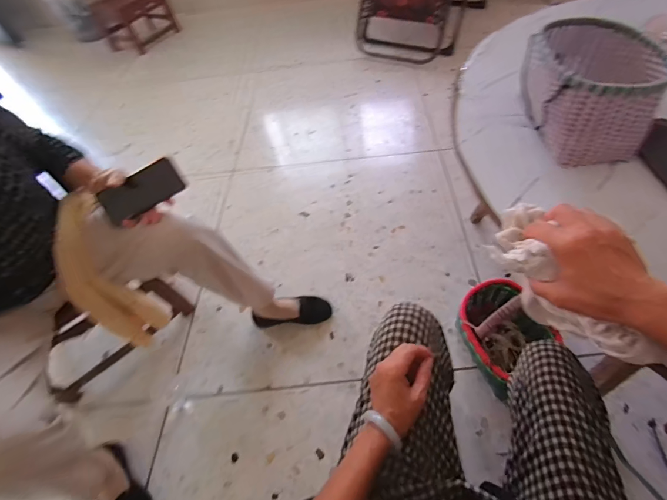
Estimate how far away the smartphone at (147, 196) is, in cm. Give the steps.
Opposite edges: (105, 212), (179, 171)
True size across the line of sight ~ 16.9 cm
Apparent size = sqrt((179 - 105)**2 + (212 - 171)**2) = 85 px
Focal length ~ 340 px
Depth = focal length * true size / apparent size = 340 * 16.9 / 85 = 67.6 cm
